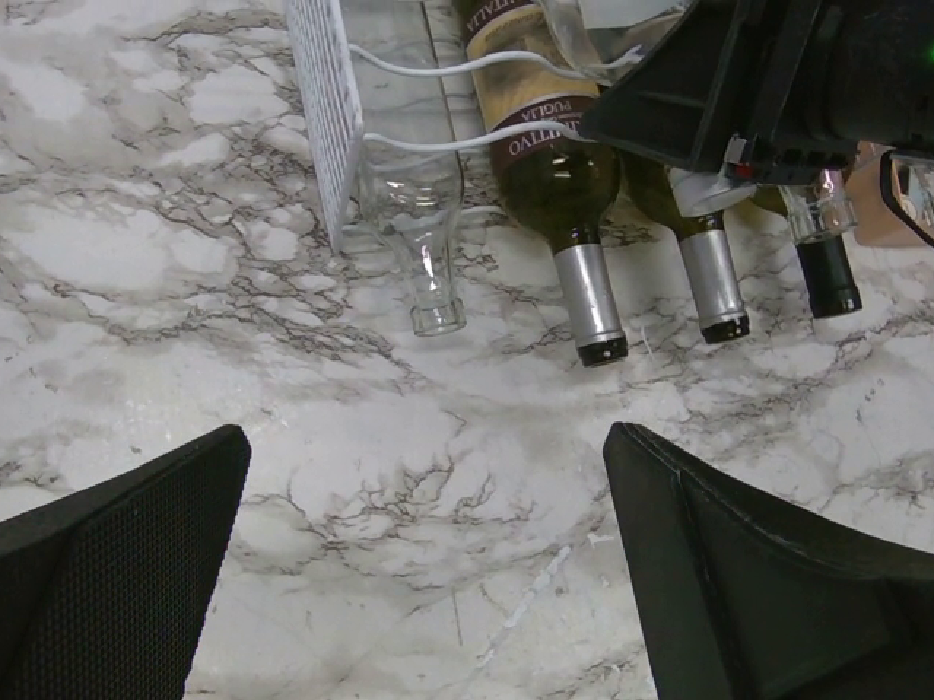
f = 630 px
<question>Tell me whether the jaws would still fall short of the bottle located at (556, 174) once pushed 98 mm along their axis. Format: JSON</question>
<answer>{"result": true}</answer>
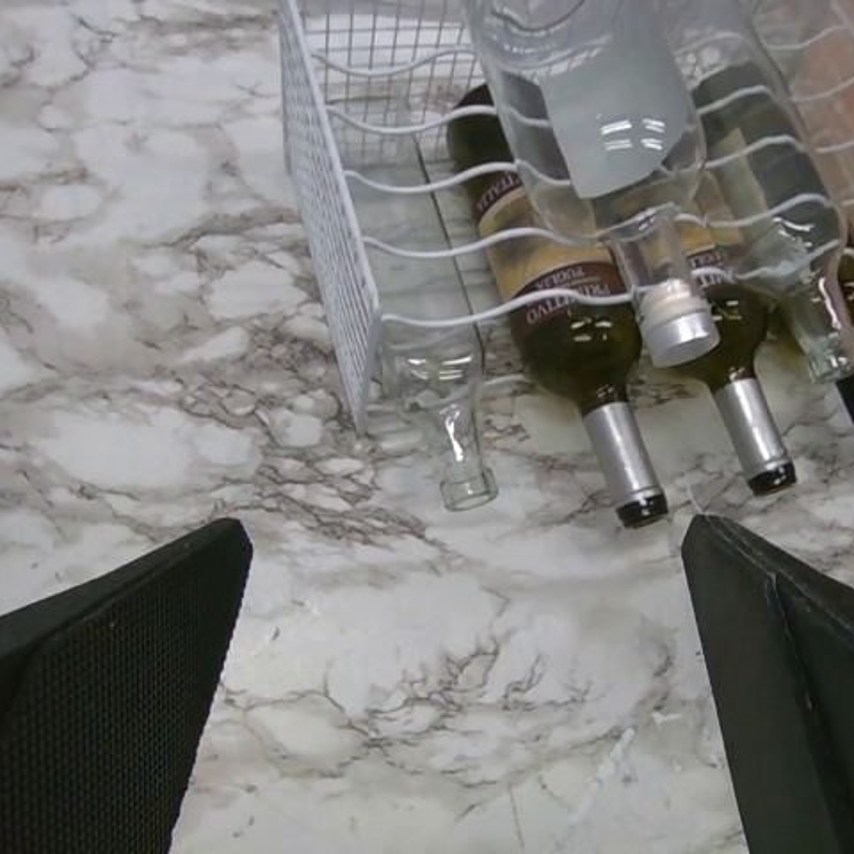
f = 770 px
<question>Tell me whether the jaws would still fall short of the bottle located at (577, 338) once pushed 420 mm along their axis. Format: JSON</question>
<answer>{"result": false}</answer>
